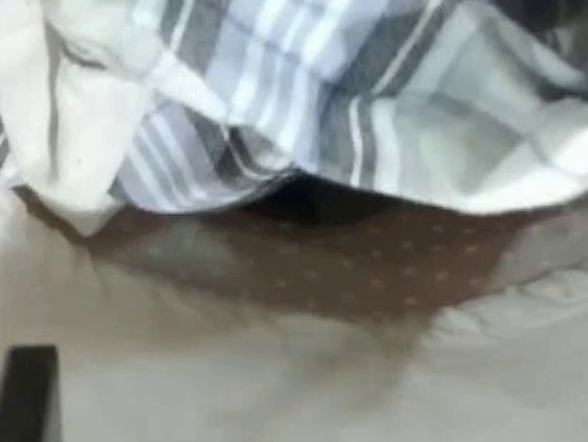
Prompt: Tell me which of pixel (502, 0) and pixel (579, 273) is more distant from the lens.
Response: pixel (579, 273)

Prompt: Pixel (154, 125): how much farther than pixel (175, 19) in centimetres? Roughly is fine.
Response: 12cm

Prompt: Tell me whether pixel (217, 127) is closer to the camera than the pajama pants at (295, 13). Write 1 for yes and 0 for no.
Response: 0

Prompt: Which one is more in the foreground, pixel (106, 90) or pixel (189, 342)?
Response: pixel (106, 90)

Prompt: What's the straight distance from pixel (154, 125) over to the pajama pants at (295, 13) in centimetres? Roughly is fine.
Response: 12cm

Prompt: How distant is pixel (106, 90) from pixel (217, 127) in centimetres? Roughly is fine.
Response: 5cm

